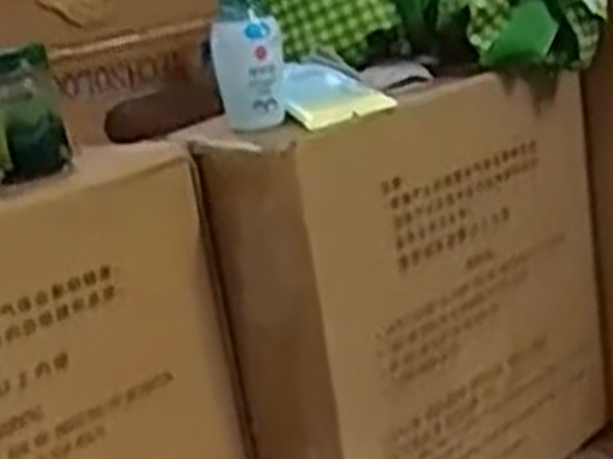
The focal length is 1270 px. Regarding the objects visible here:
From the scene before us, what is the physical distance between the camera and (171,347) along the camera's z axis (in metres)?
0.693

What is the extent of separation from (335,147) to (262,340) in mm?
115

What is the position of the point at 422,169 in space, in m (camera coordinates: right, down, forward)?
(0.067, -0.035, 0.735)

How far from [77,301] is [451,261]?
0.774 feet

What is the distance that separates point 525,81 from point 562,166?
0.249ft

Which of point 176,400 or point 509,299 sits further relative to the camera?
point 509,299

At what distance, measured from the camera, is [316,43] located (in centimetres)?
81.4

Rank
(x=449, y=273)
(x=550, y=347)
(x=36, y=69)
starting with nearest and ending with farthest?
1. (x=36, y=69)
2. (x=449, y=273)
3. (x=550, y=347)

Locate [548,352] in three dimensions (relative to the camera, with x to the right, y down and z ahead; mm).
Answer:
(163, 82, 853)

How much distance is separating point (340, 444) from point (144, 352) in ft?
0.390

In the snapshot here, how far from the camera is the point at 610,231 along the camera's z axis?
881 millimetres

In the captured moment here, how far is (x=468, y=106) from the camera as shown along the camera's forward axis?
29.94 inches

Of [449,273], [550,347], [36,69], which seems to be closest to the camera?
[36,69]

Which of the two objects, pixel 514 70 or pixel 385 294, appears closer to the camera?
pixel 385 294

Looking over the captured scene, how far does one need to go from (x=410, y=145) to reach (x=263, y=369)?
0.152 m

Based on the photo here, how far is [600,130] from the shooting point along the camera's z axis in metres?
0.857

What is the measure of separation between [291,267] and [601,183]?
11.51 inches

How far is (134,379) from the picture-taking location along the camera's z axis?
678 millimetres

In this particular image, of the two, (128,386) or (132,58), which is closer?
(128,386)

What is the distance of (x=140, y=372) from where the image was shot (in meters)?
0.680

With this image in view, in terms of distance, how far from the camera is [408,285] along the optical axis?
2.408ft

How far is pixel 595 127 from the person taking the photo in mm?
856

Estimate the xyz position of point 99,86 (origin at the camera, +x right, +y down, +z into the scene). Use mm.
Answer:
(-144, -100, 882)
